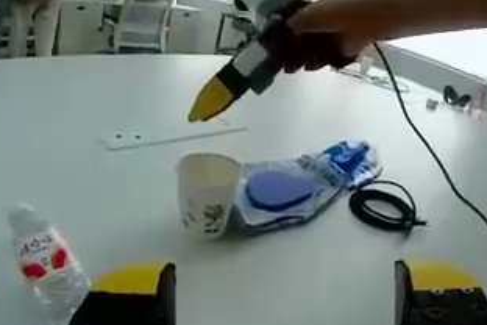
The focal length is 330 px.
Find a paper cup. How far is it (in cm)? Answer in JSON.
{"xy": [205, 189], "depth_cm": 31.0}
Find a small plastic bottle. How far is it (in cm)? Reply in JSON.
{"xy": [46, 260], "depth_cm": 18.4}
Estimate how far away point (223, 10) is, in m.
3.806
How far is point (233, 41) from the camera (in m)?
3.458
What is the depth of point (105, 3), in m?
2.780
